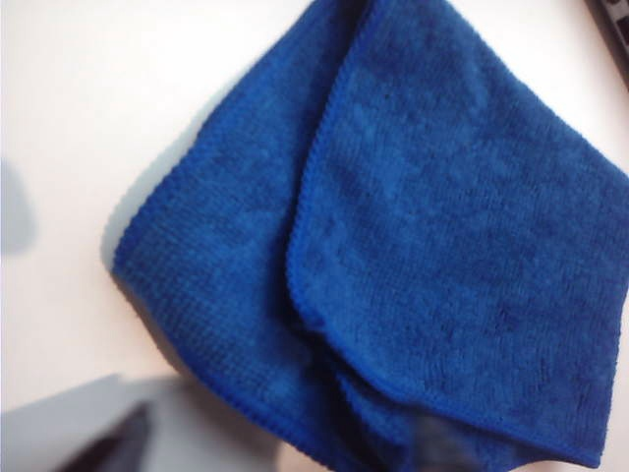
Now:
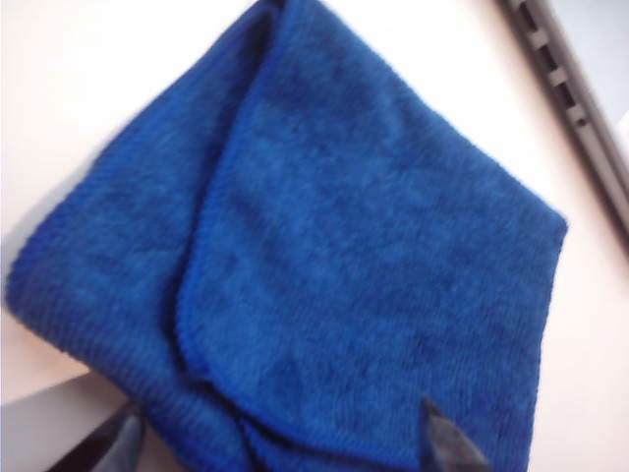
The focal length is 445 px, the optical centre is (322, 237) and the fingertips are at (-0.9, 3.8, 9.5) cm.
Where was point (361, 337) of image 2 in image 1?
[446, 304]
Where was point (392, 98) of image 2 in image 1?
[480, 67]
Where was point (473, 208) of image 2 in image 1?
[556, 180]
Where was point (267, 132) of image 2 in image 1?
[362, 98]
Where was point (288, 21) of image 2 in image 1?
out of view
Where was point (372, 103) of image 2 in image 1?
[461, 71]
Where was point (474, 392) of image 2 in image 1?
[555, 361]
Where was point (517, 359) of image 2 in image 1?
[598, 331]
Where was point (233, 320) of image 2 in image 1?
[331, 280]
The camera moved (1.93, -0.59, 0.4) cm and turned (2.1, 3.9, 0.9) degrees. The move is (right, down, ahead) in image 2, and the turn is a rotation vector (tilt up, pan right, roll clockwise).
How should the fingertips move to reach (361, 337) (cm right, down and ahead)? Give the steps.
Match in image 1: (446, 304)
Lens distortion: small
Without the rotation = (446, 304) rotated by (-2.1, -3.9, -0.9) degrees = (416, 318)
Parallax in x = 416 - 361 = 55 px
Pixels from centre = 416 - 322 = 94 px
Depth = (focal length × move right - pixels from centre × move ahead) / parallax = (445 × 1.93 - 94 × 0.4) / 55 = (858.85 - 37.6) / 55 = 821.25 / 55 = 14.9 cm
Right of the camera = (x - centre x) × depth / focal length = (361 - 322) × 14.9 / 445 = 1.3 cm
Down from the camera = (y - centre y) × depth / focal length = (337 - 237) × 14.9 / 445 = 3.3 cm
Offset = (right, down, depth) - fingertips = (1.3, 3.3, 14.9) - (-0.9, 3.8, 9.5) = (2.2, -0.5, 5.4) cm
Would closing now pinch that exact spot? no
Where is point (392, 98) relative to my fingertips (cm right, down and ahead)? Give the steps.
Match in image 1: (480, 67)
Lens distortion: small
Without the rotation = (480, 67) rotated by (-2.1, -3.9, -0.9) degrees = (442, 87)
Parallax in x = 442 - 392 = 50 px
Pixels from centre = 442 - 322 = 120 px
Depth = (focal length × move right - pixels from centre × move ahead) / parallax = (445 × 1.93 - 120 × 0.4) / 50 = (858.85 - 48) / 50 = 810.85 / 50 = 16.2 cm
Right of the camera = (x - centre x) × depth / focal length = (392 - 322) × 16.2 / 445 = 2.5 cm
Down from the camera = (y - centre y) × depth / focal length = (98 - 237) × 16.2 / 445 = -5.1 cm
Offset = (right, down, depth) - fingertips = (2.5, -5.1, 16.2) - (-0.9, 3.8, 9.5) = (3.4, -8.9, 6.7) cm
Would closing now pinch that exact spot? no
